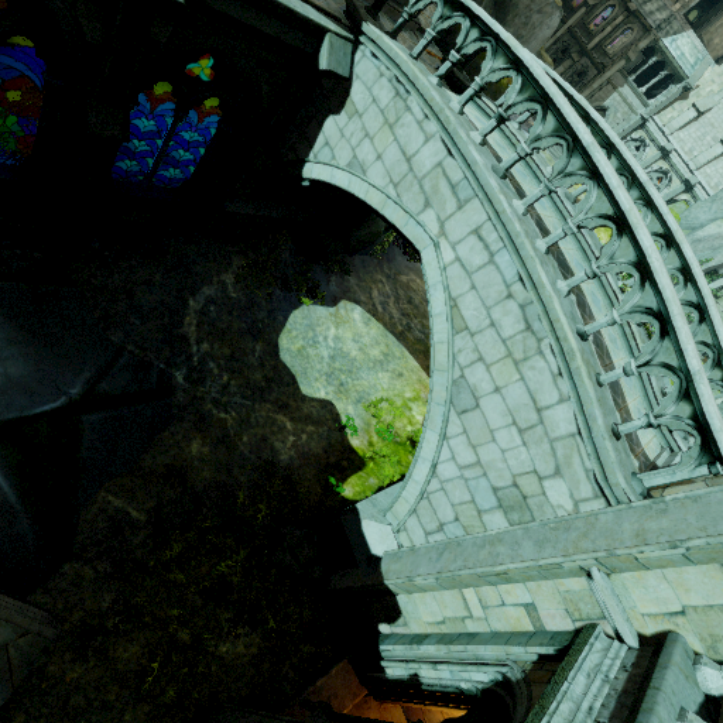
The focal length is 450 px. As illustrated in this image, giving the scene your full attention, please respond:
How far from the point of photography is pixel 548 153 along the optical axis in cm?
3788

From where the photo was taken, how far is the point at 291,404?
1138 cm

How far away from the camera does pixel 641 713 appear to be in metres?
4.65

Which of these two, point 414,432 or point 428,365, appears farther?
point 428,365

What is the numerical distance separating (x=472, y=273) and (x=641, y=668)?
209 inches

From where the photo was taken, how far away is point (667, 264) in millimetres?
8320

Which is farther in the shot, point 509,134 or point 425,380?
point 425,380

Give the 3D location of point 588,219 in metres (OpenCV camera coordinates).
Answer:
(3.00, -1.91, 6.21)

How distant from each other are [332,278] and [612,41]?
35.7 meters

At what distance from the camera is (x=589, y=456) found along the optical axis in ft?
20.7

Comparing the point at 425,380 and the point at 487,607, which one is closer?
the point at 487,607

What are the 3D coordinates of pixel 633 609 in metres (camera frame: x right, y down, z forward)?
(3.35, 3.07, 6.07)

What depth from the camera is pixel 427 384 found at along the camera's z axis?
1447 centimetres

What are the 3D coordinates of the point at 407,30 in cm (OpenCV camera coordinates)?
(103, -768, 1023)

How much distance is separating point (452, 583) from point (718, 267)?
37.4 meters

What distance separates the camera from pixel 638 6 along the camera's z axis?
3328cm

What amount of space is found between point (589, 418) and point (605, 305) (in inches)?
140

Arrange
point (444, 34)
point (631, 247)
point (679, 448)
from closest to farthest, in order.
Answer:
point (631, 247) → point (679, 448) → point (444, 34)

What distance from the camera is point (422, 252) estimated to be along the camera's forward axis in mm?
7674

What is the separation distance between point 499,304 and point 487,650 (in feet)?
16.9

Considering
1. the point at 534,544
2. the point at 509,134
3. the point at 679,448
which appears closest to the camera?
the point at 534,544

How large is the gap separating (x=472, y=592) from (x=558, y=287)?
16.3 ft

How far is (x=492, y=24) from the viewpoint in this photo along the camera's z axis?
6.51 m
